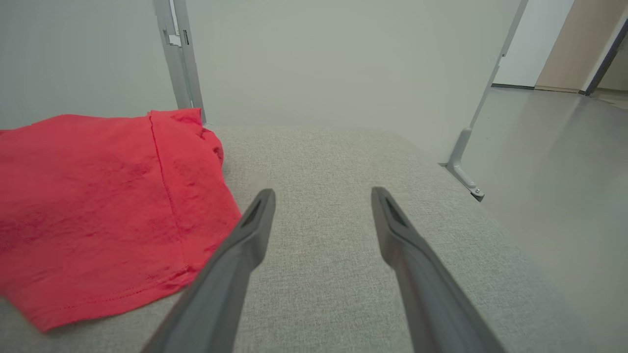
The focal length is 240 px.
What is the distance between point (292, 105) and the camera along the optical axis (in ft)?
2.558

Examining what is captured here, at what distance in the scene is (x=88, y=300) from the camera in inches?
6.60

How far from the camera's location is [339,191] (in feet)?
1.009

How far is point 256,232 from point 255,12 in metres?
0.722

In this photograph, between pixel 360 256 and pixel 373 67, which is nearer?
pixel 360 256

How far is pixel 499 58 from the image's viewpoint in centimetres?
80.1

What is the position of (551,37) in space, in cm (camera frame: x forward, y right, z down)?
(249.4, 260.3, -151.4)

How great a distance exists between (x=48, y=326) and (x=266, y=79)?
2.287 feet

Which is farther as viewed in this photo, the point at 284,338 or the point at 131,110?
the point at 131,110

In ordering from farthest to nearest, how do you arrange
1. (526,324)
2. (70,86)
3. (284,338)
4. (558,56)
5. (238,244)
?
1. (558,56)
2. (70,86)
3. (526,324)
4. (284,338)
5. (238,244)

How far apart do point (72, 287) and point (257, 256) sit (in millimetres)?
189

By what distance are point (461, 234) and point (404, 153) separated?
189 millimetres

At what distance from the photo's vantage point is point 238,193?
0.285 meters

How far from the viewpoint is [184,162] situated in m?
0.234

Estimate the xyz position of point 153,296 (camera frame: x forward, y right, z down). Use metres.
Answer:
(0.181, -0.122, 0.093)

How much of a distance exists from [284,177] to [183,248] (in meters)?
0.149

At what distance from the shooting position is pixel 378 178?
1.128 feet

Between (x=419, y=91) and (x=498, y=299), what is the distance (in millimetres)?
755

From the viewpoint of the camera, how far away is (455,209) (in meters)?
0.308

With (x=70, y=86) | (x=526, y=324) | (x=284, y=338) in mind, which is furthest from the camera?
(x=70, y=86)

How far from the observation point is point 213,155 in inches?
9.44

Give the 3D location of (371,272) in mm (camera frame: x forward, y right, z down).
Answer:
(219, 53, 88)
